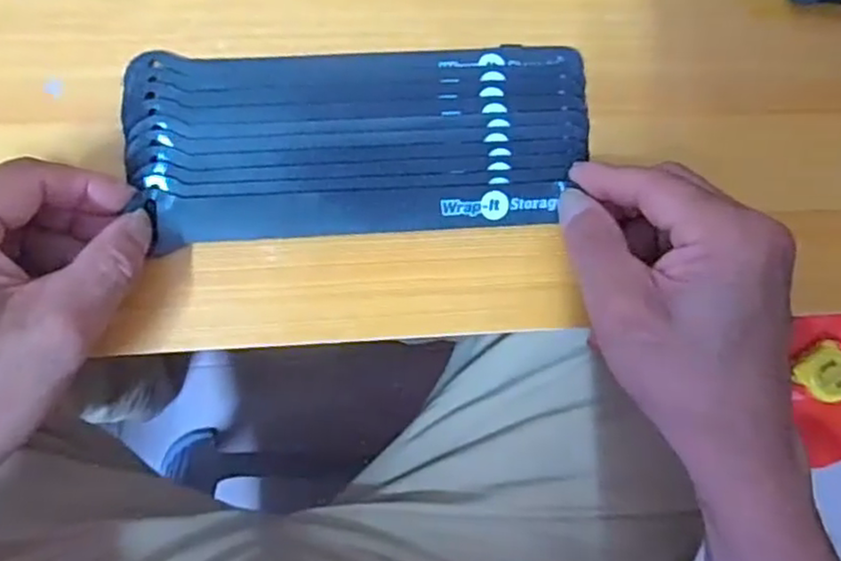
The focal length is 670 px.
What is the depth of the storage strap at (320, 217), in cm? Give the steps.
Edge pixels: (128, 209), (557, 204)
Actual span ≈ 18.8 cm
Span in pixels = sqrt((557 - 128)^2 + (209 - 204)^2) = 429 px
Distance = focal length * actual span / span in pixels = 670 * 18.8 / 429 = 29.4 cm
